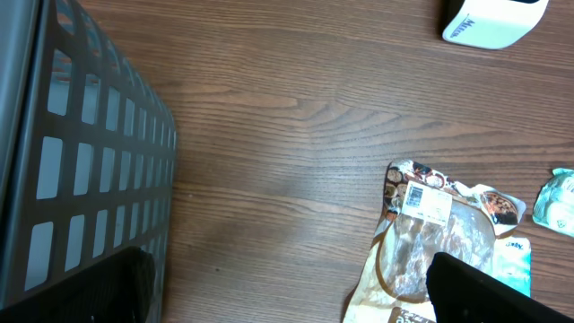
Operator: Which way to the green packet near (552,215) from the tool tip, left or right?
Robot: Easy: right.
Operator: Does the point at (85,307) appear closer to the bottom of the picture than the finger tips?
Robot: Yes.
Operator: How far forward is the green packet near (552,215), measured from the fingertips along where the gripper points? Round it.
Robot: 8 in or so.
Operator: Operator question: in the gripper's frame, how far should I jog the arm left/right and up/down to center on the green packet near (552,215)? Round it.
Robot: Shift 12 in right and 5 in down.
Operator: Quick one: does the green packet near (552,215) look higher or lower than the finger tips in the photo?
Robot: In the photo, the green packet near (552,215) appears higher than the finger tips.
